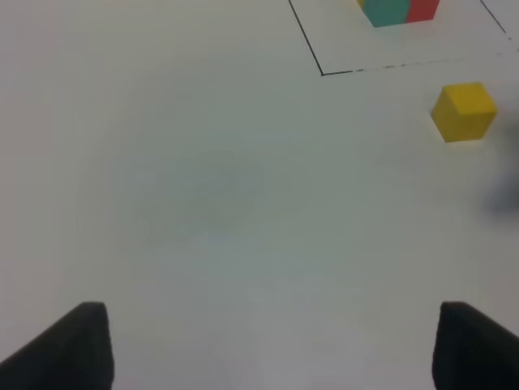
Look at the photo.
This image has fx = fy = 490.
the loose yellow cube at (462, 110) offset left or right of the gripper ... 0.182 meters right.
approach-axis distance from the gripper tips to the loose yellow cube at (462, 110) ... 0.350 meters.
